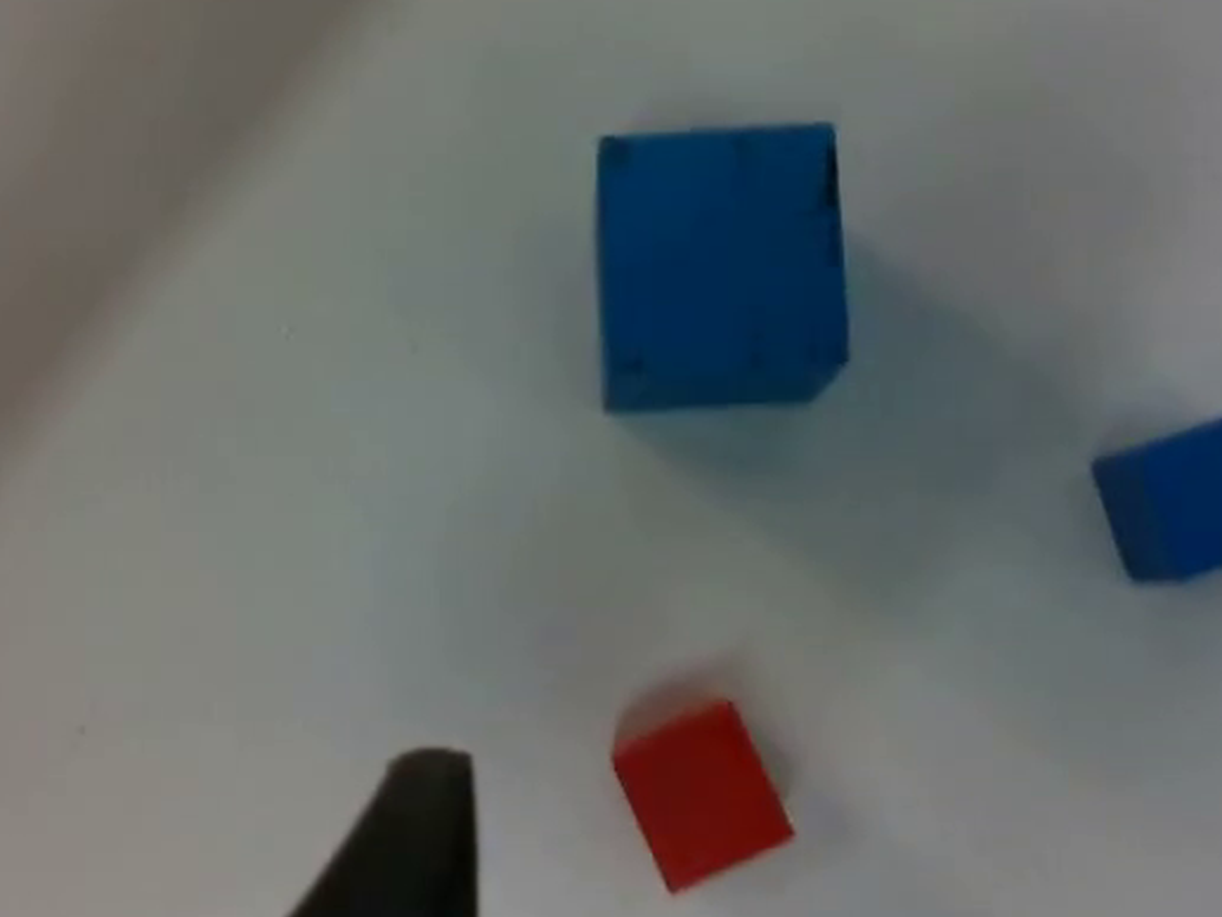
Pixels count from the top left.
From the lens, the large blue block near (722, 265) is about 288 millimeters away.
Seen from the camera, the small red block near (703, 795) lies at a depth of 295 millimeters.
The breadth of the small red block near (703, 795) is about 27 millimeters.
